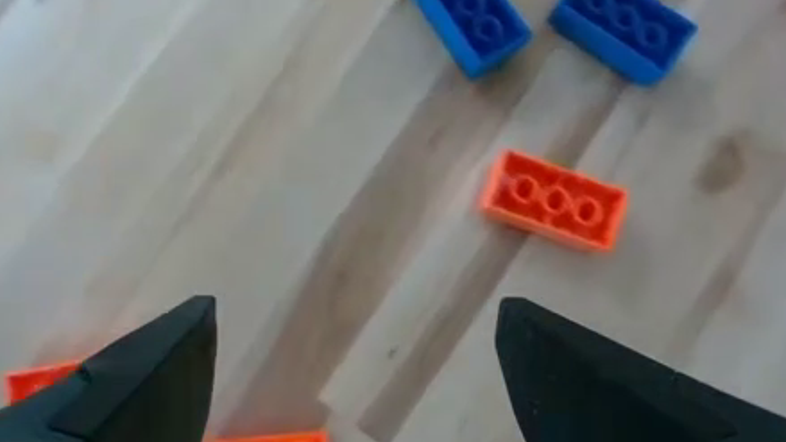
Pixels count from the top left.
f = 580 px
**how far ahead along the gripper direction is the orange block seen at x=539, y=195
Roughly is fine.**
~18 cm

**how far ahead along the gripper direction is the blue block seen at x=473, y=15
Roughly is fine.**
~22 cm

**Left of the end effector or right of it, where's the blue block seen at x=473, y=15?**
right

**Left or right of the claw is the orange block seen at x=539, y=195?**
right

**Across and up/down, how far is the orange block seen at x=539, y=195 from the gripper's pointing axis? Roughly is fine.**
right by 10 cm / down by 3 cm

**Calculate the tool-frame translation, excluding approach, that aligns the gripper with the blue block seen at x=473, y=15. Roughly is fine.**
right by 7 cm / up by 6 cm

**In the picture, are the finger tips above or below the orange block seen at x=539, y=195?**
below

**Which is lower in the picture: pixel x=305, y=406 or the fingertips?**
pixel x=305, y=406

